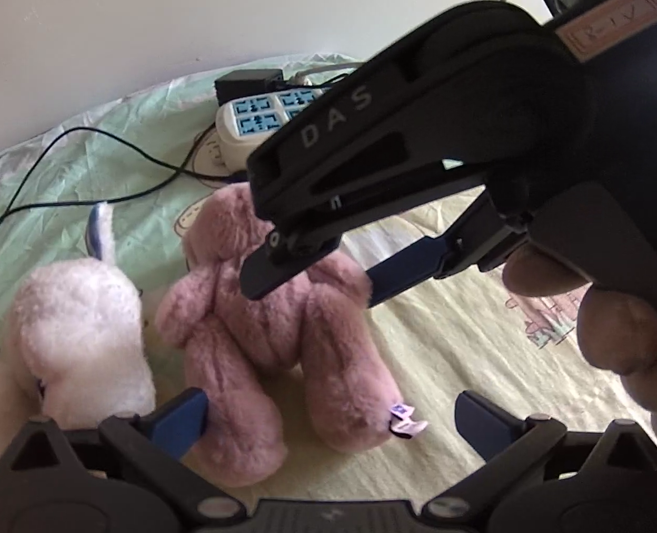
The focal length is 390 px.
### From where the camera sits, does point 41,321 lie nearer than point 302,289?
Yes.

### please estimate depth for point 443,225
25.5cm.

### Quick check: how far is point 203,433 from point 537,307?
19.0cm.

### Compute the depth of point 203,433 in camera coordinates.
12.8cm.

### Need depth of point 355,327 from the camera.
16.1cm.

